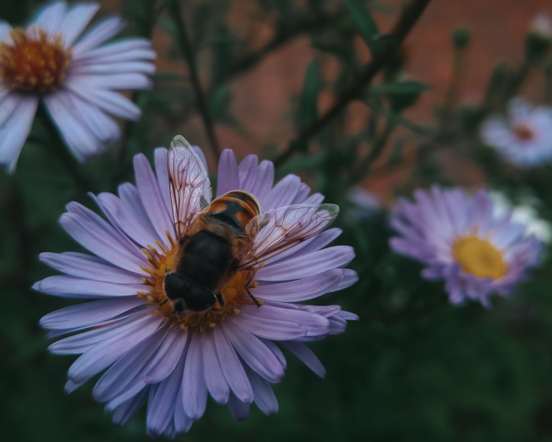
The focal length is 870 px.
Prompt: How wide is the background daisy seen at (463, 242) where the fingers would close on it in centimeters? Answer in a sentence.
Response: I'd put it at 2.5 cm.

Prompt: Jaw opening for the daisy-like flower seen at (175, 324) in centimeters? Tell me briefly.
Response: Somewhere near 3.8 cm.

Prompt: What is the distance between the camera and the background daisy seen at (463, 242) in centimeters? Answer in a sentence.
Response: It's about 15.5 cm away.

